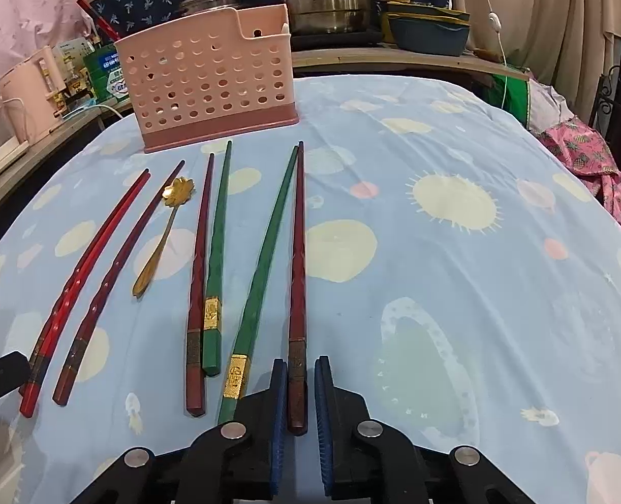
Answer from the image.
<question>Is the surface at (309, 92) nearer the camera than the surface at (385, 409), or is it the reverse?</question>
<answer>surface at (385, 409)</answer>
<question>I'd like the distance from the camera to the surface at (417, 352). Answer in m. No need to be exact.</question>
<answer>0.12</answer>
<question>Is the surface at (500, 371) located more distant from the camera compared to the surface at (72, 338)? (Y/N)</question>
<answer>N</answer>
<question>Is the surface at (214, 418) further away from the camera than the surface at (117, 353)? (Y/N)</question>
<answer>N</answer>
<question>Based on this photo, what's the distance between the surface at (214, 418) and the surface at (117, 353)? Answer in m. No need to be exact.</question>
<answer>0.07</answer>
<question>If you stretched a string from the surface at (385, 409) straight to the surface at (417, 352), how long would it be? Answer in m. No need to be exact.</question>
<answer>0.03</answer>
